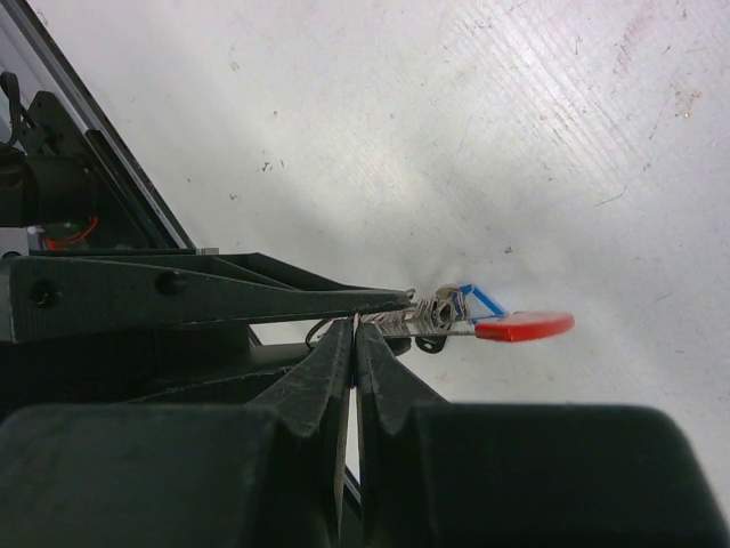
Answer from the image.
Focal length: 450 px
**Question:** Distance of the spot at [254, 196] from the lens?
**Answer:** 37.7 centimeters.

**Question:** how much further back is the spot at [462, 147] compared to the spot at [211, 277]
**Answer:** 15.5 centimeters.

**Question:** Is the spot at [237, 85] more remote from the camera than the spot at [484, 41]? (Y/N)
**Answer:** Y.

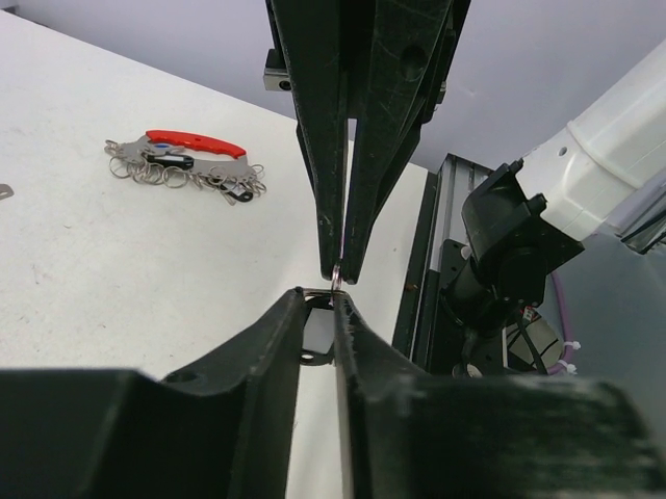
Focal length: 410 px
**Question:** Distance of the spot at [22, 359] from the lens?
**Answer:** 28.3 centimeters.

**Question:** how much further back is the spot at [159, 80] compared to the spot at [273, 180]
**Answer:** 9.6 centimeters.

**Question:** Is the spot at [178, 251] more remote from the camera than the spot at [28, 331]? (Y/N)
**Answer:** Y.

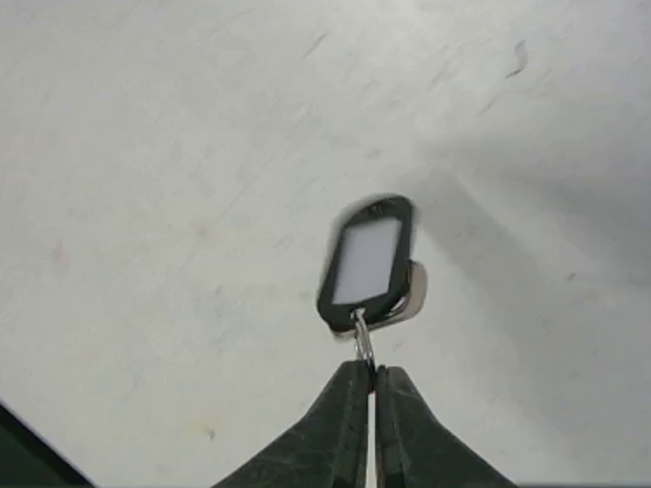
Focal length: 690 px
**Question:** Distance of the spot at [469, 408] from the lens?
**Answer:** 24.1 centimeters.

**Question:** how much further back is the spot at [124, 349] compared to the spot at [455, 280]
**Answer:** 8.8 centimeters.

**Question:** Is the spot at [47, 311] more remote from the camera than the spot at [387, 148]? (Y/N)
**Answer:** Y.

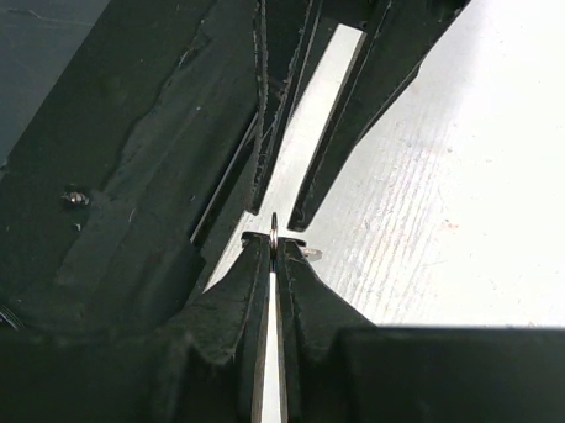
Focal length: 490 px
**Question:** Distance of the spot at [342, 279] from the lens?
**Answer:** 30.8 centimeters.

